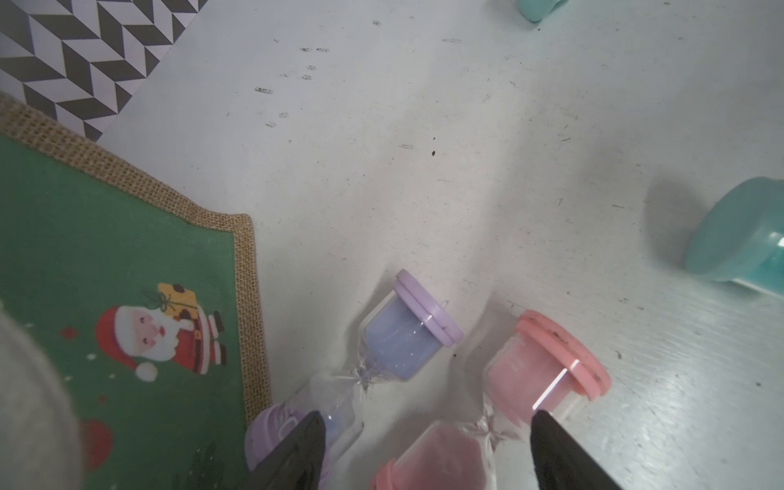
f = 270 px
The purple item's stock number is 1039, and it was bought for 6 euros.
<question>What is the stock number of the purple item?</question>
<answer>The purple item's stock number is 1039.</answer>
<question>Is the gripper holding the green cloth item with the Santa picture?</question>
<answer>No, the gripper's fingers are away from the green item with the Santa picture.</answer>
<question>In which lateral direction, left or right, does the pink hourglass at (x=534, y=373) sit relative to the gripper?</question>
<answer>Right</answer>
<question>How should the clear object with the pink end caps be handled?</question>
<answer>Grip gently and avoid squeezing the narrow neck.</answer>
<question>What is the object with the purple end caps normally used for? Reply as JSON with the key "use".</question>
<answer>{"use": "timing short periods"}</answer>
